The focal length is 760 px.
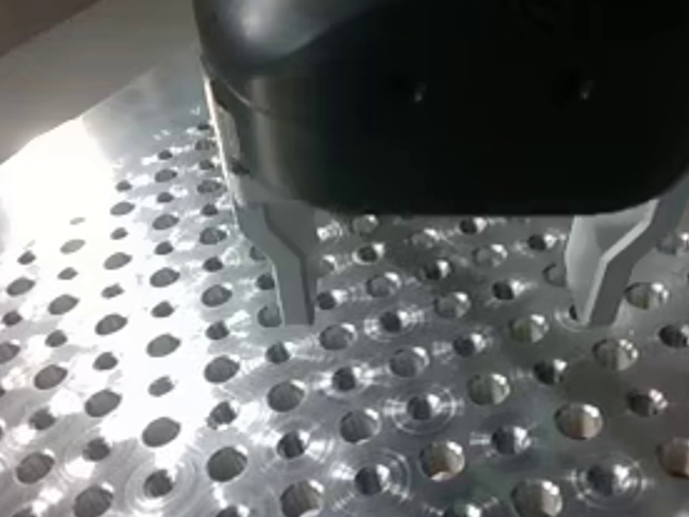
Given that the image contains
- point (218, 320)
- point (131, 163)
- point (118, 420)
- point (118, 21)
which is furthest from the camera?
point (118, 21)

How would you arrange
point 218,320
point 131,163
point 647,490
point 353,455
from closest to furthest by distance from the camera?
point 647,490
point 353,455
point 218,320
point 131,163

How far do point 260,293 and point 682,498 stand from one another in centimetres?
11.3

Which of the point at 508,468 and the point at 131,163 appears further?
the point at 131,163

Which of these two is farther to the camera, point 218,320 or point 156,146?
point 156,146

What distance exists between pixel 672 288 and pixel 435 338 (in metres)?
0.056

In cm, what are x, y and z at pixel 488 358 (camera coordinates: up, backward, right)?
(-2.2, -16.6, 3.2)

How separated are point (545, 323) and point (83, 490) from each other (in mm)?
107

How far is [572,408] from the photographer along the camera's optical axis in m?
0.151

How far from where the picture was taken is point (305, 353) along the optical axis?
0.181 meters

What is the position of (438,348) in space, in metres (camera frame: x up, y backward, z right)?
(-0.021, -0.172, 0.021)

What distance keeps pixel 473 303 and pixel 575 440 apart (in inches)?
1.80

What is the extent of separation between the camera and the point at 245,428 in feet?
0.547

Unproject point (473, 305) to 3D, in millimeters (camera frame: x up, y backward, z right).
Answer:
(-11, -180, 31)

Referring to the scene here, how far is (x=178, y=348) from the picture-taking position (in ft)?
0.630

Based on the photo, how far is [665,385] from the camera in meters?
0.150

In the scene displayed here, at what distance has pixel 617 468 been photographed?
139 mm

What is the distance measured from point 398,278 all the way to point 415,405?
0.043 meters

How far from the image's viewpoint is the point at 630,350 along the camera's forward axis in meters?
0.159

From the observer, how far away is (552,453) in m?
0.144

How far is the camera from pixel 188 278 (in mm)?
213
